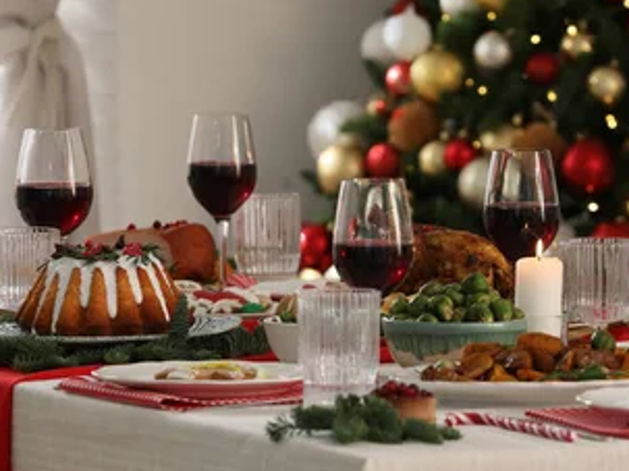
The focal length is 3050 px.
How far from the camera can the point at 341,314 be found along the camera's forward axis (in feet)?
8.47

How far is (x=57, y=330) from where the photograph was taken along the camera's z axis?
10.8ft

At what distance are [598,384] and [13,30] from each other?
4552 millimetres

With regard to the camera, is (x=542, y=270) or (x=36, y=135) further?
(x=36, y=135)

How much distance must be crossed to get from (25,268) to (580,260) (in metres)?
0.76

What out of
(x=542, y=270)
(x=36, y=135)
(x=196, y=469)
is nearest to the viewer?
(x=196, y=469)

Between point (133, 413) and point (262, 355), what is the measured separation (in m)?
0.66

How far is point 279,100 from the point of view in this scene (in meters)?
7.88

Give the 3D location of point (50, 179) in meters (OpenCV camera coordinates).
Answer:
(-0.33, -0.07, 3.82)

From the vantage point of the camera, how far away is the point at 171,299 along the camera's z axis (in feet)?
11.1

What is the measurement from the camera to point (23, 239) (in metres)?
3.65

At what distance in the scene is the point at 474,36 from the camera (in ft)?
23.9

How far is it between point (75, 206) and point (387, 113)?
3675 mm

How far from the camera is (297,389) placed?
2.81 m

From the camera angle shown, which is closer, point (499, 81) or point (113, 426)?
point (113, 426)

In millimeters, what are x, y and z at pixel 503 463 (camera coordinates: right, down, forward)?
(145, 175, 2344)

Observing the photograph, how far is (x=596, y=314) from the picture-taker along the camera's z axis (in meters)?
3.27

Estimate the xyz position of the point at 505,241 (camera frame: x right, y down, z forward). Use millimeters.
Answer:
(214, 7, 3416)

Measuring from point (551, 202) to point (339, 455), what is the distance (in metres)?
1.13

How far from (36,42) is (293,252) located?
129 inches

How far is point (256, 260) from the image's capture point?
4017 millimetres

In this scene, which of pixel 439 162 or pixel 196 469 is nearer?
pixel 196 469

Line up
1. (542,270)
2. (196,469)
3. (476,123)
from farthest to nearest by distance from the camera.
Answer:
(476,123)
(542,270)
(196,469)
